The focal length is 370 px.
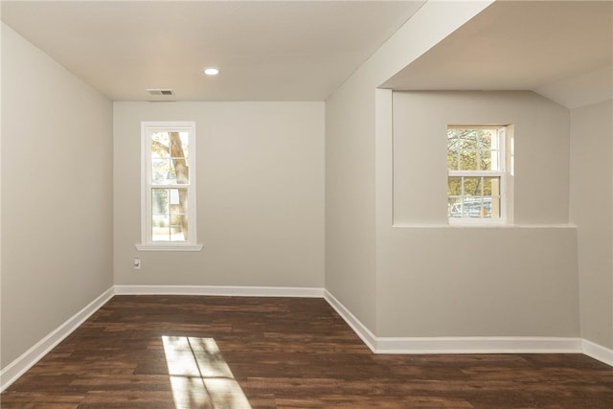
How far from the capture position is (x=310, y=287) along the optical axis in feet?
15.5

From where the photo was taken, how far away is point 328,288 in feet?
15.0

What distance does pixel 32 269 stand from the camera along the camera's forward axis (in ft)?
9.36

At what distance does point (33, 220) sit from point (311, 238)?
114 inches

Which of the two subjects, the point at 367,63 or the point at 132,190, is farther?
the point at 132,190

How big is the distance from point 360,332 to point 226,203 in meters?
2.33

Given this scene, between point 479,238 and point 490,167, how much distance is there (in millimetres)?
701

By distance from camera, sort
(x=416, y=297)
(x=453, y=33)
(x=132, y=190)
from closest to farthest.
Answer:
1. (x=453, y=33)
2. (x=416, y=297)
3. (x=132, y=190)

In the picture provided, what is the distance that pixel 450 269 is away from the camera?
3.08 metres

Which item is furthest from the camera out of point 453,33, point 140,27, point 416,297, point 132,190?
point 132,190

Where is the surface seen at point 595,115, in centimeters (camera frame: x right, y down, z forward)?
(233, -72, 297)

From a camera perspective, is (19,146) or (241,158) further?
(241,158)

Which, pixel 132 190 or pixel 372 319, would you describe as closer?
pixel 372 319

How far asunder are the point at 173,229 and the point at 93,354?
2.01m

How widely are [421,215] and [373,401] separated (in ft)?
4.93

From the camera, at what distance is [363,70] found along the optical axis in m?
3.33

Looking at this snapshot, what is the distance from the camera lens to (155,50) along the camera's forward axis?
2979 millimetres

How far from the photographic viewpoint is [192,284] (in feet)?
15.5

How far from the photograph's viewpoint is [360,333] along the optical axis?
341 cm

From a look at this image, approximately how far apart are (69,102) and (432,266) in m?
3.63

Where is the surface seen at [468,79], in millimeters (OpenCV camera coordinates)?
(1226, -947, 2787)

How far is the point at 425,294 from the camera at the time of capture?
10.1ft

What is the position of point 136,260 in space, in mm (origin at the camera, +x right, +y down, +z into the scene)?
(-2159, 706, 4688)
